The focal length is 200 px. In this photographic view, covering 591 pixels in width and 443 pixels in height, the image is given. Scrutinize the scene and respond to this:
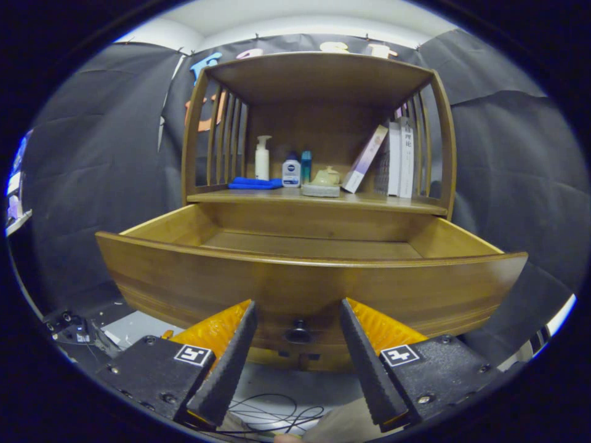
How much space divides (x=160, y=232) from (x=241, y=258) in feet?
0.73

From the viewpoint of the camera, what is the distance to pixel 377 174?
0.60 metres

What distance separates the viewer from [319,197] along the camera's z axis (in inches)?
14.87

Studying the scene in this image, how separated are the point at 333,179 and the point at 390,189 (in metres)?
0.18

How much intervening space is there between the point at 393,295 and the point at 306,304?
67mm

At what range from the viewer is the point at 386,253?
387 millimetres

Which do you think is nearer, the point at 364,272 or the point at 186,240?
the point at 364,272

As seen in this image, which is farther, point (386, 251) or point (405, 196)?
point (405, 196)

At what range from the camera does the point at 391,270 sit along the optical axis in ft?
0.40

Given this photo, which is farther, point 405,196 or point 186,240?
point 405,196

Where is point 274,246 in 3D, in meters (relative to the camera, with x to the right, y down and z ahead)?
(-0.044, 0.061, 0.421)

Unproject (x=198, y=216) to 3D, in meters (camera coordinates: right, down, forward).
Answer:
(-0.208, -0.012, 0.389)

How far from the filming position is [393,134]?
449 mm

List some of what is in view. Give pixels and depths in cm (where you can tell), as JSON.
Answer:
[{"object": "wooden drawer", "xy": [305, 282], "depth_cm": 13.0}, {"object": "pale teapot", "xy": [325, 178]}, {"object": "white pump bottle", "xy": [263, 158], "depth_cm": 60.6}, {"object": "blue cloth", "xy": [253, 184], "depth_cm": 55.8}]

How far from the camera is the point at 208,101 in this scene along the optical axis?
88.3cm

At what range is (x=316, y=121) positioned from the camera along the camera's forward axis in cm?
61.2

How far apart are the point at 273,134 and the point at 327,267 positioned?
26.14 inches

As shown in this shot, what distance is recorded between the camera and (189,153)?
0.36m
